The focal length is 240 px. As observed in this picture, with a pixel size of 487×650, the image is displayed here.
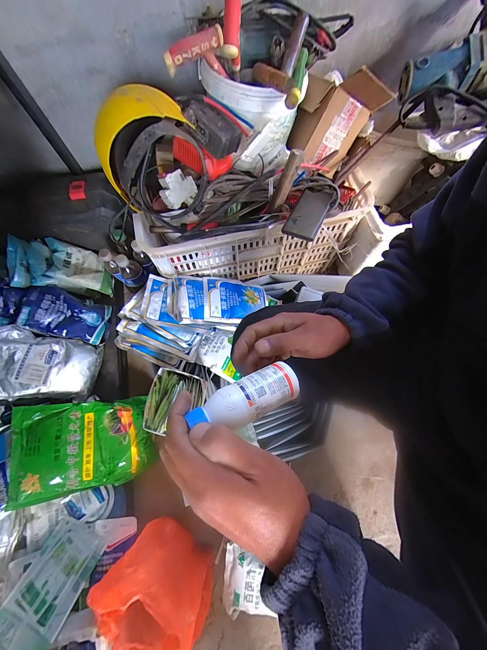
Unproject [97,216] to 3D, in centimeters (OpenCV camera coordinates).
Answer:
(-42.0, -31.2, 69.1)

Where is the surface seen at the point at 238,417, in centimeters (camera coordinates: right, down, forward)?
(-0.4, 8.5, 22.2)

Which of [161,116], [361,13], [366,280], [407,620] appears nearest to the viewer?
[407,620]

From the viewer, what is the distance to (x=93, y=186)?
687 mm

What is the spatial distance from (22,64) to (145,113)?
1.268ft

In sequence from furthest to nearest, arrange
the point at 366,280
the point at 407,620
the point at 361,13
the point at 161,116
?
the point at 361,13 > the point at 161,116 > the point at 366,280 > the point at 407,620

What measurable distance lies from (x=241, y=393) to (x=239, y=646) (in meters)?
0.772

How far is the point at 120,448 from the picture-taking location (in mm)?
624

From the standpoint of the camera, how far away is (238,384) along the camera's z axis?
242 mm

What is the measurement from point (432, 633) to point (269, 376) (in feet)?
0.622

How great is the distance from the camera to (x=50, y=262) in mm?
717

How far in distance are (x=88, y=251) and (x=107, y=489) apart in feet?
2.282

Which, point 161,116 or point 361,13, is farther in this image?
point 361,13

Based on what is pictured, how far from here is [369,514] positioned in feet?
2.134

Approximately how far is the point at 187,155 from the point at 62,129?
41.0 centimetres

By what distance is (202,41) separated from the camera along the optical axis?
41.3cm

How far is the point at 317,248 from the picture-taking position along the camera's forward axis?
72.1 cm

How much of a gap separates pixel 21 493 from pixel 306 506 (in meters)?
0.709

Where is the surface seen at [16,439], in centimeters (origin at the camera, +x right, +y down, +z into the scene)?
(-53.4, 26.8, 56.6)

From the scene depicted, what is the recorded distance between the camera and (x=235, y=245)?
62.1 cm

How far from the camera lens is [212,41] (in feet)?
1.361

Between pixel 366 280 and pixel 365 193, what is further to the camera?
pixel 365 193

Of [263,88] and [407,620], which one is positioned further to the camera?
[263,88]
